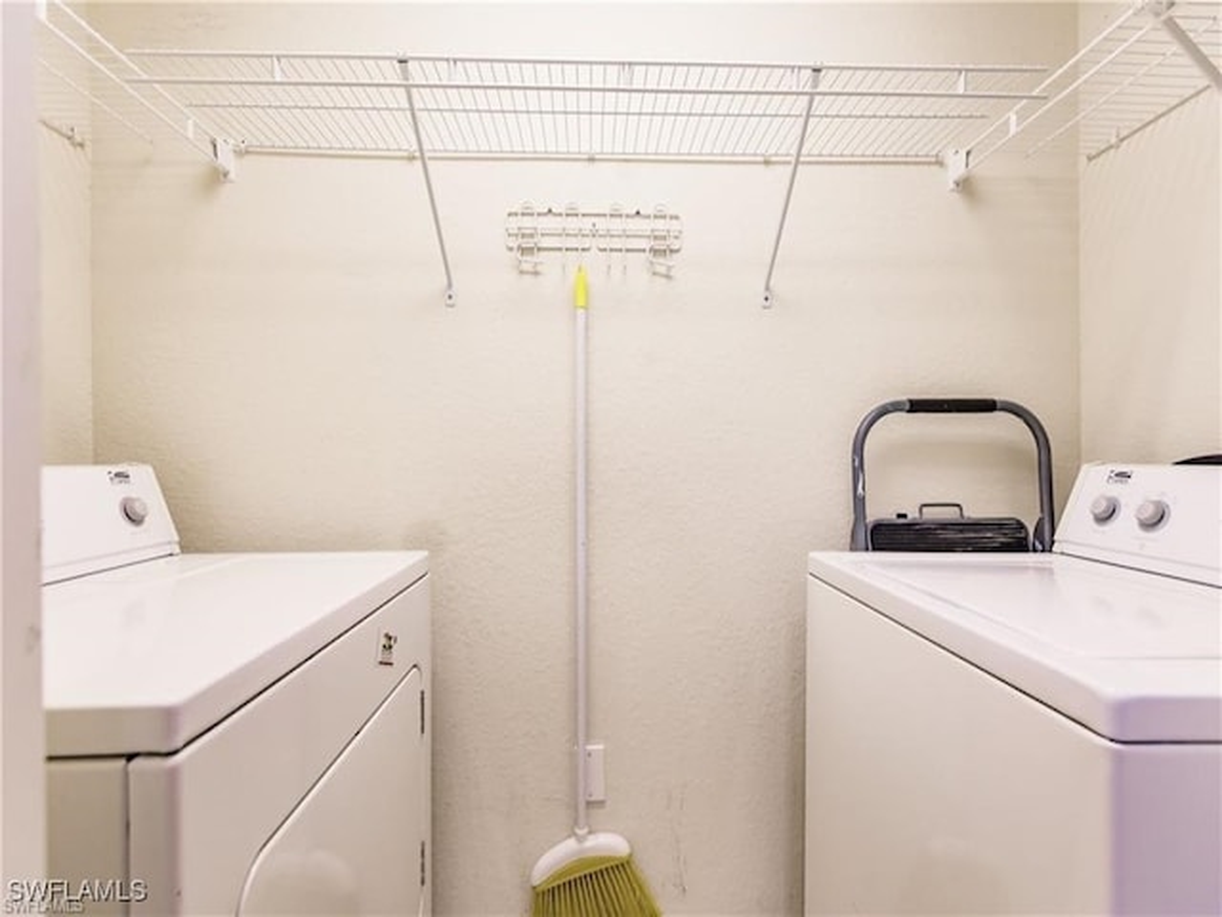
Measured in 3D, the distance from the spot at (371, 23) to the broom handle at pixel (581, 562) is one hundred one centimetres.
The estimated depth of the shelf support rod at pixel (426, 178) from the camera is one hundred fifteen centimetres.
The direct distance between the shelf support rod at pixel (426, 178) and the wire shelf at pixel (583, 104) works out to thirty-two centimetres.
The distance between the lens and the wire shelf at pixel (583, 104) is one hundred twenty-six centimetres.
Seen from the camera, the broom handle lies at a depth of one hundred twenty-six centimetres.
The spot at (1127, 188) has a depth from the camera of one hundred twenty-three centimetres.
